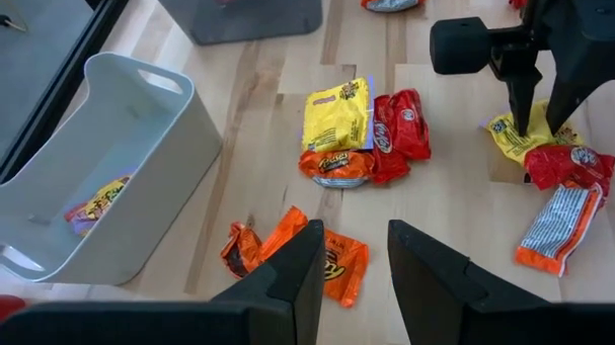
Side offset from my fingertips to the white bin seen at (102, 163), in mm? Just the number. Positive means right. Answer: -258
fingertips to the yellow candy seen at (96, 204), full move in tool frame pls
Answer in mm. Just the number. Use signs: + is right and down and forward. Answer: [-234, 79, 190]
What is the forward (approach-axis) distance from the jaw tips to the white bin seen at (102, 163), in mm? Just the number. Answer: 244
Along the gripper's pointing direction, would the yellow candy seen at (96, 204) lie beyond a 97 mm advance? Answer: Yes
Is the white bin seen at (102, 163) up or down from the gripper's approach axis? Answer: down
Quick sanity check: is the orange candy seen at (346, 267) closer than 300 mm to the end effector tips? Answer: Yes
